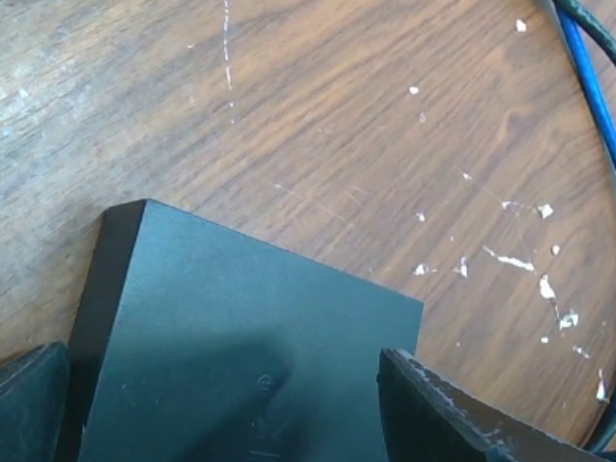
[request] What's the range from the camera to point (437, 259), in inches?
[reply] Depth: 9.6 in.
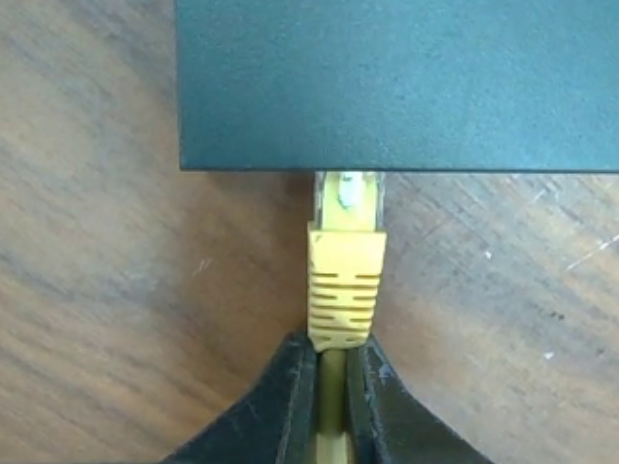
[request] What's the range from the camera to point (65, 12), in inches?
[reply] Depth: 5.3 in.
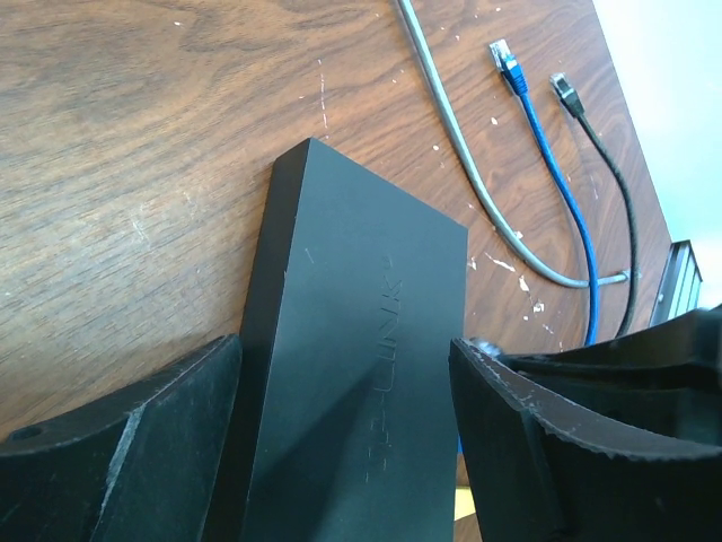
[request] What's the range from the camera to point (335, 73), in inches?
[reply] Depth: 8.3 in.
